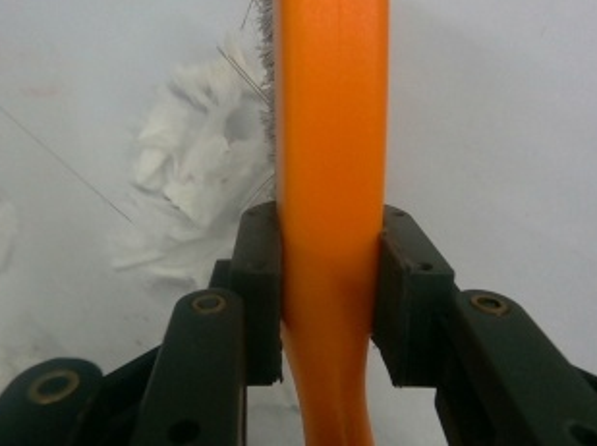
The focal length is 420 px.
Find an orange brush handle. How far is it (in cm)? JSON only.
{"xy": [329, 16], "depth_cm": 8.1}
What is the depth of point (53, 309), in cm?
18.3
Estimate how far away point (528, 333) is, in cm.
6.4
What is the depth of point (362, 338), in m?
0.094
